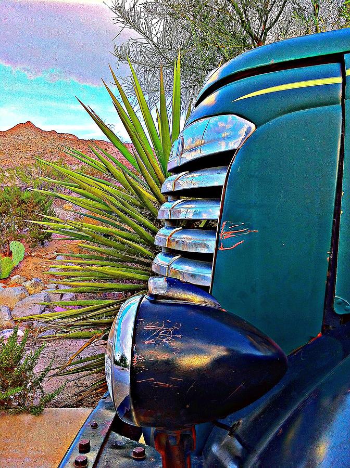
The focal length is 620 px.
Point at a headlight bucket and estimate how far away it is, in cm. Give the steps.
Position in the image: (186, 359)
Opposite edges: (106, 354), (286, 366)
Apparent size = sqrt((286 - 106)^2 + (366 - 354)^2) = 180 px
True size: about 29.6 cm
Depth = focal length * true size / apparent size = 620 * 29.6 / 180 = 102.0 cm
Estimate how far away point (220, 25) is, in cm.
465.2
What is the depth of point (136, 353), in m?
1.008
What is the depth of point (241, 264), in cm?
118.8
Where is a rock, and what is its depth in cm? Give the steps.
Position in the image: (30, 306)
Opposite edges: (12, 315), (49, 296)
Apparent size = sqrt((49 - 12)^2 + (315 - 296)^2) = 42 px
True size: about 28.6 cm
Depth = focal length * true size / apparent size = 620 * 28.6 / 42 = 422.2 cm
